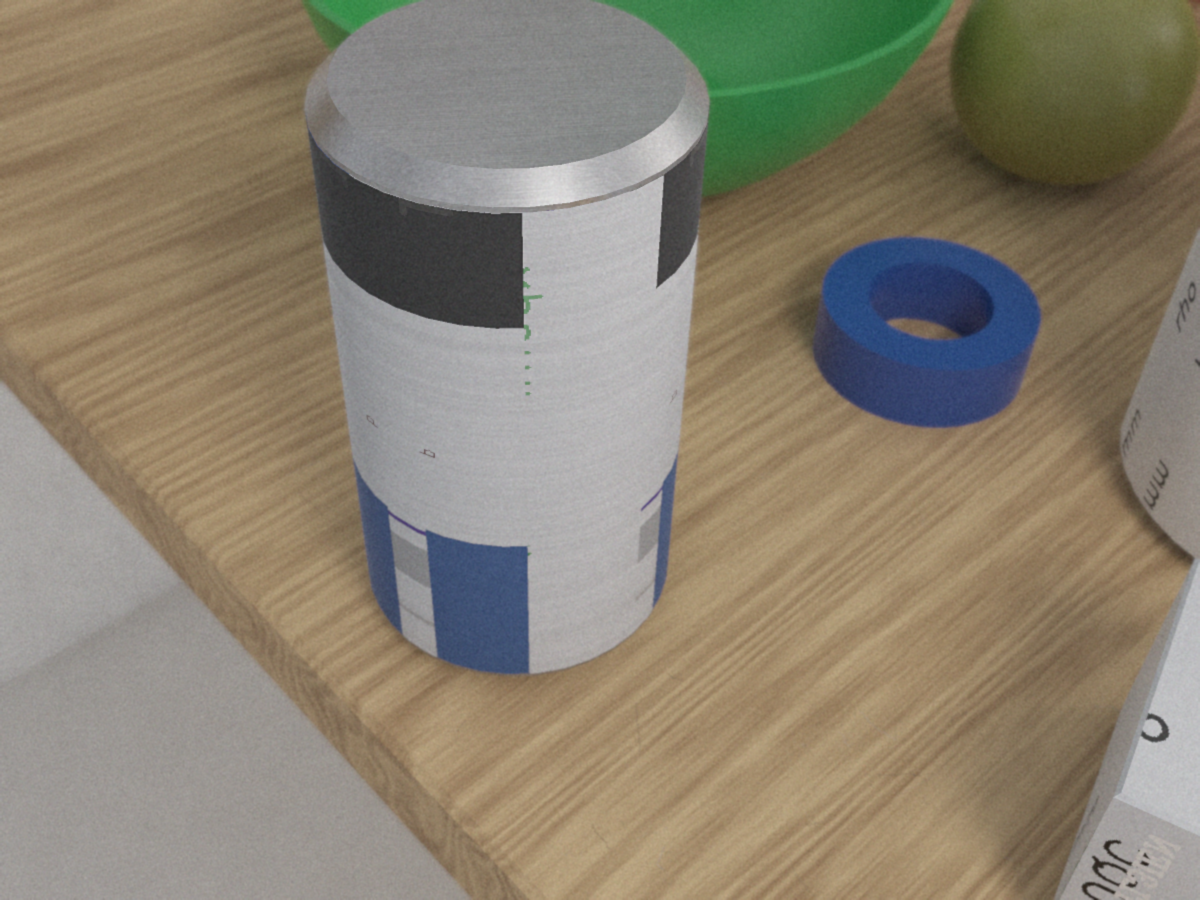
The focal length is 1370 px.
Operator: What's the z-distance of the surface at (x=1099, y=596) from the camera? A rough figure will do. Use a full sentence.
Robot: In camera coordinates, the surface at (x=1099, y=596) has a depth of 31 centimeters.
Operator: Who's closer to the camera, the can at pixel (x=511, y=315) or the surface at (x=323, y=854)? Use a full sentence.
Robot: Between the can at pixel (x=511, y=315) and the surface at (x=323, y=854), the one that comes first in depth is the can at pixel (x=511, y=315).
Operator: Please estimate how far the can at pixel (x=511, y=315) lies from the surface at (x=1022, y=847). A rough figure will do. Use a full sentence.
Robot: The 3D distance between the can at pixel (x=511, y=315) and the surface at (x=1022, y=847) comes to 14 centimeters.
